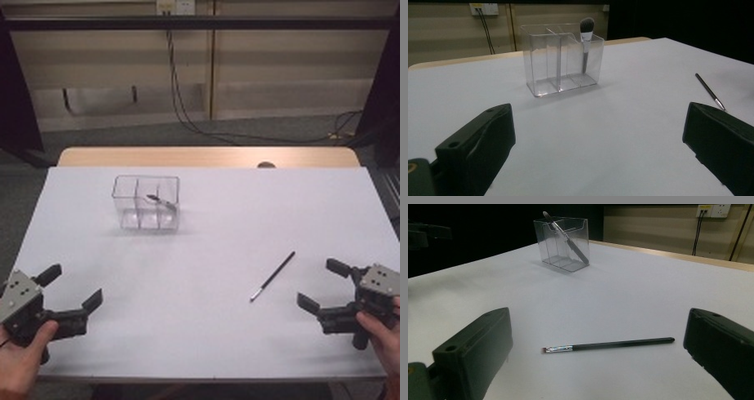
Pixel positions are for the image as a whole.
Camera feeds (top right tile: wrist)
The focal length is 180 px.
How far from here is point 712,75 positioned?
0.421 meters

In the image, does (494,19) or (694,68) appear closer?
(694,68)

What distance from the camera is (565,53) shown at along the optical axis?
0.273 meters

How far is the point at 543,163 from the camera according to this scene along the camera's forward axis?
0.622 ft

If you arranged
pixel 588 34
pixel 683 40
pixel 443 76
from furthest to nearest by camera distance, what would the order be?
pixel 683 40
pixel 443 76
pixel 588 34

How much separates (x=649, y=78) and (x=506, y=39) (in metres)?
1.313

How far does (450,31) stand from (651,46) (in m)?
1.253

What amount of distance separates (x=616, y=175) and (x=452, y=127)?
0.209m

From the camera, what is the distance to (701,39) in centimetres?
105.2

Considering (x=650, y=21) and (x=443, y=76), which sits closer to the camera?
(x=443, y=76)

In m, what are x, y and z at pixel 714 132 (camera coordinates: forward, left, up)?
(0.068, -0.052, -0.013)

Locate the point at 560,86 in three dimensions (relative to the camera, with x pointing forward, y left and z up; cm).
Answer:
(30.2, 3.6, 1.9)

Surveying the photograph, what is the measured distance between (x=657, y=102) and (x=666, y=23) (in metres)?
1.173

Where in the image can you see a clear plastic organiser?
(560, 63)

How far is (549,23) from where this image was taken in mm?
1530

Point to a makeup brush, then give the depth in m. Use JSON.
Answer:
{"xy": [585, 38], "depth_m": 0.280}

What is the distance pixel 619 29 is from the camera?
148.4 centimetres

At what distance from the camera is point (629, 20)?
1.463 m

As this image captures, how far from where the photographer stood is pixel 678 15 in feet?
3.766

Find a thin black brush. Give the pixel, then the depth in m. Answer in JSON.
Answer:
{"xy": [708, 91], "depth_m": 0.352}
